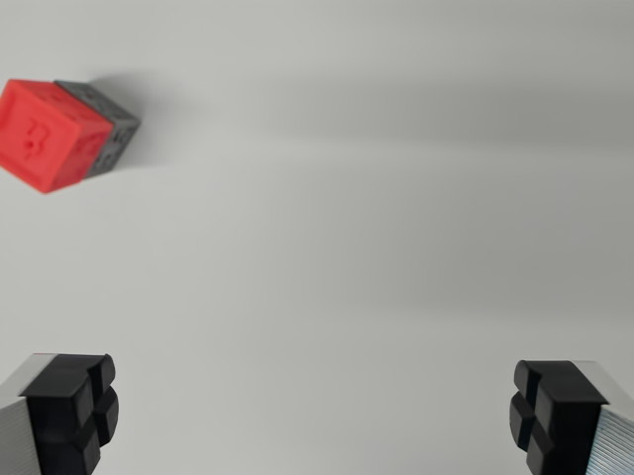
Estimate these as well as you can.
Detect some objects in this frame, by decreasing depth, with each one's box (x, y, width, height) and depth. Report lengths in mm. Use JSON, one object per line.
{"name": "gray block", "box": [54, 81, 87, 97], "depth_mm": 397}
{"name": "red block", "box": [0, 80, 113, 113], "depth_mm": 328}

